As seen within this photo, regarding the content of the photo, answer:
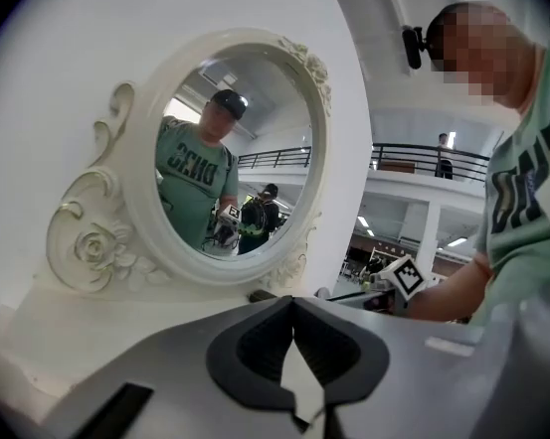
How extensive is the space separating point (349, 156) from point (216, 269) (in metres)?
0.807

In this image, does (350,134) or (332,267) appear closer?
(350,134)

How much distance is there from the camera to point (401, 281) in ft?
0.659

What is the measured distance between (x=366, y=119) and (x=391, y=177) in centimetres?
212.5

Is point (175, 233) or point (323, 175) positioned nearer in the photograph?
point (175, 233)

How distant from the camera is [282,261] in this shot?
0.468m

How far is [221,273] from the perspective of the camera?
11.97 inches

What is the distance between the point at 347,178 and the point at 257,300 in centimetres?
74.6

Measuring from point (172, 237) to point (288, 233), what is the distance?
332 millimetres

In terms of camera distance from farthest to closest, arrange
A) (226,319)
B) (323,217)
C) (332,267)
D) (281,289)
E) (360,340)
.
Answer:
1. (332,267)
2. (323,217)
3. (281,289)
4. (226,319)
5. (360,340)

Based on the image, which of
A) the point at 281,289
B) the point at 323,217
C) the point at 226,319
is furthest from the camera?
the point at 323,217

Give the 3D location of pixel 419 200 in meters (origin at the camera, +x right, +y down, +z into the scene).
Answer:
(2.642, -0.382, 2.070)

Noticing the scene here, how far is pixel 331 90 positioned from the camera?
1.498ft

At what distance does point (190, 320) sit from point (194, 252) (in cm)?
12.9

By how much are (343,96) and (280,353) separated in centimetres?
87.5

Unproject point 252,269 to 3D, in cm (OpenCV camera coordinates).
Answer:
(-5.8, 12.6, 36.5)

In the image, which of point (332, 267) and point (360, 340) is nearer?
point (360, 340)

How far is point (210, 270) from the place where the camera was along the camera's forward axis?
28.6 centimetres

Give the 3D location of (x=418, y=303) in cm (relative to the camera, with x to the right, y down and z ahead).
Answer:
(25.9, 15.4, 18.2)

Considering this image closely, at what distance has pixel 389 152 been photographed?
107.62 inches

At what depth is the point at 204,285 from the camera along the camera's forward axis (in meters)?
0.294

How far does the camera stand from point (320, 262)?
71.2 cm

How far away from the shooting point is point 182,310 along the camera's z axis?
0.247 metres
